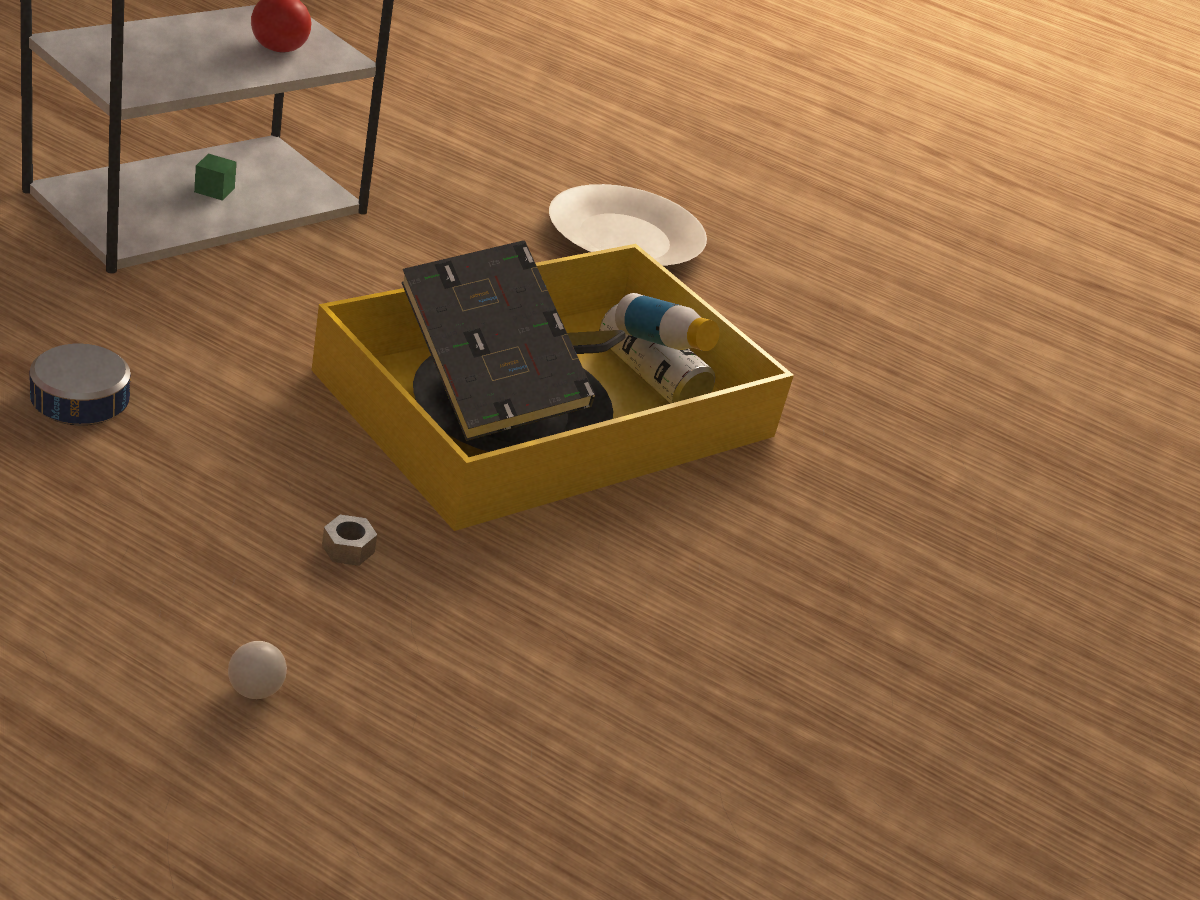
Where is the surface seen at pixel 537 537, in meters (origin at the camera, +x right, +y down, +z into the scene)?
(-0.055, 0.077, 1.447)

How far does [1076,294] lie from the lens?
2032mm

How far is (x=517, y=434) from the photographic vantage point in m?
1.55

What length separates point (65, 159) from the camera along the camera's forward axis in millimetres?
1816

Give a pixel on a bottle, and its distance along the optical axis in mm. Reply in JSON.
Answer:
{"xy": [665, 323], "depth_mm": 1579}

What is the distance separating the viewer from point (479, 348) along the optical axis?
1.49 m

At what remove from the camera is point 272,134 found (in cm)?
193.0

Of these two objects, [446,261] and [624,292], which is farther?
[624,292]

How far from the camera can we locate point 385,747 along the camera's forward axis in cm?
121.5

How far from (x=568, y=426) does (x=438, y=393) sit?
128 mm

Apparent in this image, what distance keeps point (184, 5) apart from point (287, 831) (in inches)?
55.61

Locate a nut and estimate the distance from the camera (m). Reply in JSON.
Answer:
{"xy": [349, 540], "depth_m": 1.363}

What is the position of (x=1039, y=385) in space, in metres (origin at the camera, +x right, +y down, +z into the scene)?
(0.489, -0.072, 1.833)

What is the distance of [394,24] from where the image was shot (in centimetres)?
229.1

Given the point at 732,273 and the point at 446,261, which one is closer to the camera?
the point at 446,261

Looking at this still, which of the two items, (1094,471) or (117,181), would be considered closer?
(117,181)

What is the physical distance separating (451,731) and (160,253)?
0.69m

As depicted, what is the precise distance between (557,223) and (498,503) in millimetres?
530

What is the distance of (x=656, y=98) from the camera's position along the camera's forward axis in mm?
2262
